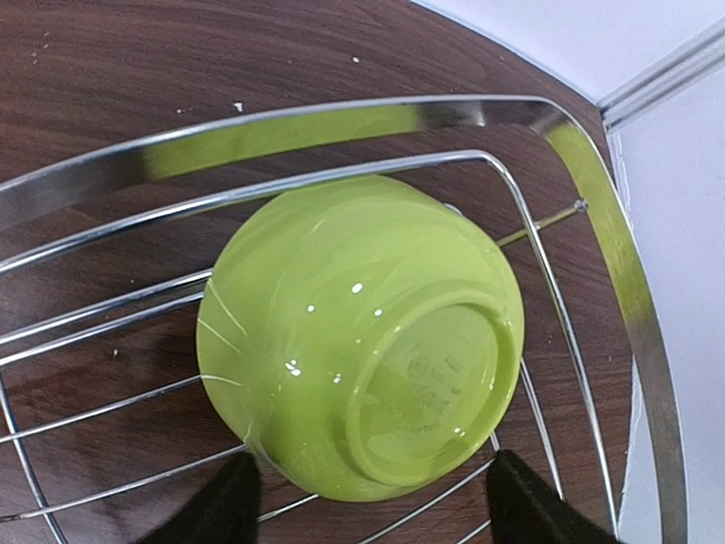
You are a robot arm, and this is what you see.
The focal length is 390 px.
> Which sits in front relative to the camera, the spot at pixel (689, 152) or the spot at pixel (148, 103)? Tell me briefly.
Closer: the spot at pixel (148, 103)
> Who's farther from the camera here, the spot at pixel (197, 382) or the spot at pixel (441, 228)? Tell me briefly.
The spot at pixel (197, 382) is further away.
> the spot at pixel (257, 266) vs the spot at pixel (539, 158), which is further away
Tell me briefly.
I think the spot at pixel (539, 158).
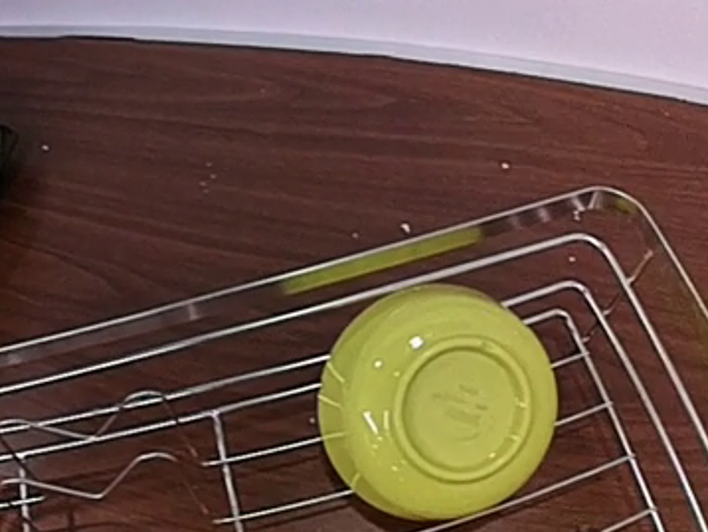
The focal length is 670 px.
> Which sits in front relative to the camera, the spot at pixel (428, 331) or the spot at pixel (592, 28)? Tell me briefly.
Closer: the spot at pixel (428, 331)
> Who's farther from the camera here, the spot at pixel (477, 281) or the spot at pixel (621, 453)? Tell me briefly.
The spot at pixel (477, 281) is further away.
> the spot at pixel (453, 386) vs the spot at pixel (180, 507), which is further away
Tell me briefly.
I think the spot at pixel (180, 507).
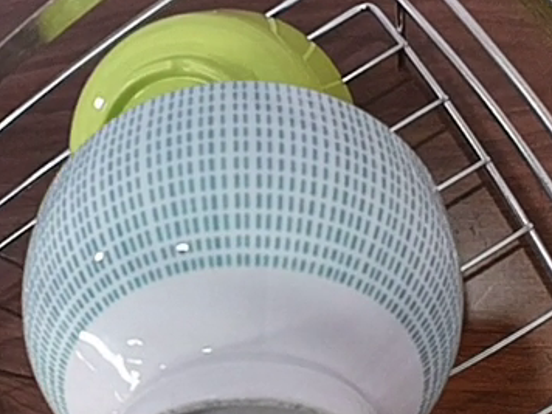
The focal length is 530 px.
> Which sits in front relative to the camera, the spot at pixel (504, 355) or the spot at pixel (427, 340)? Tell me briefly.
Closer: the spot at pixel (427, 340)
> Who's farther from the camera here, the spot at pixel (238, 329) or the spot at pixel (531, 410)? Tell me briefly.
The spot at pixel (531, 410) is further away.
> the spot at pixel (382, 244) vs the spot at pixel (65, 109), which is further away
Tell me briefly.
I think the spot at pixel (65, 109).
